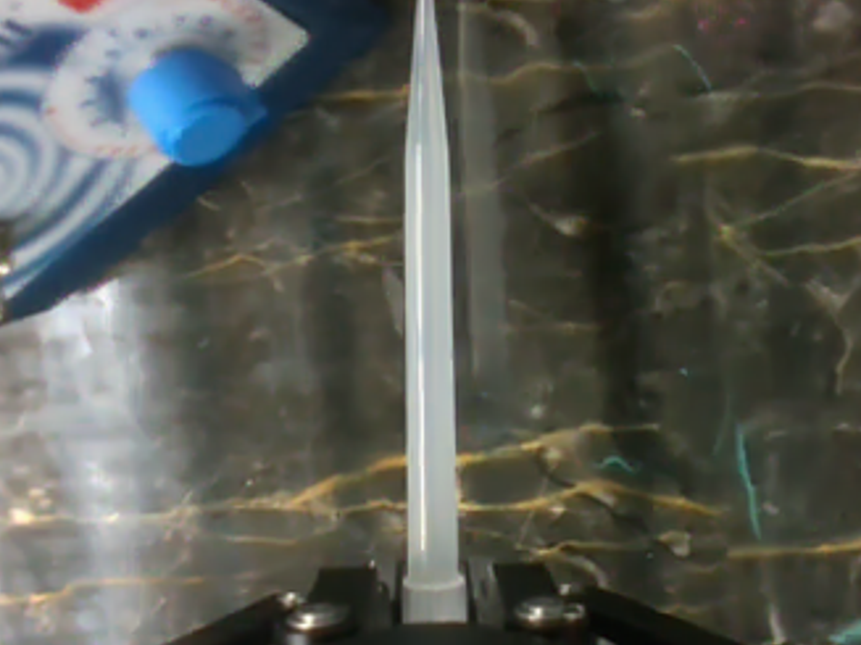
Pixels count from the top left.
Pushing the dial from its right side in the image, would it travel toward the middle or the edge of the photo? The edge
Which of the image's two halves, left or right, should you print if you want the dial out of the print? Right
